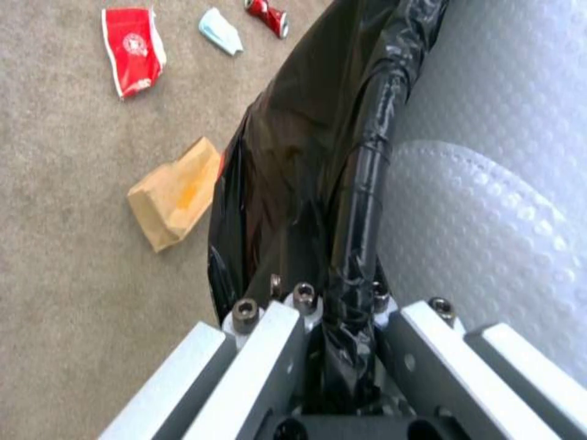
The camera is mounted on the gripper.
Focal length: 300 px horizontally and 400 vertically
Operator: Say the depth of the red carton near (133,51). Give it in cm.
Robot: 57.7 cm
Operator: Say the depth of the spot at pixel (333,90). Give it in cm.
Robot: 10.7 cm
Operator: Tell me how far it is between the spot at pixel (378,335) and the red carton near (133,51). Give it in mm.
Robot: 645 mm
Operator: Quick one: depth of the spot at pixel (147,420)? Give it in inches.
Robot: 2.4 in
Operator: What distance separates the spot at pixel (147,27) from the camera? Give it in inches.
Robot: 23.7 in
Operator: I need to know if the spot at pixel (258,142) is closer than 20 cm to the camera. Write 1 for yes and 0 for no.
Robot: 1
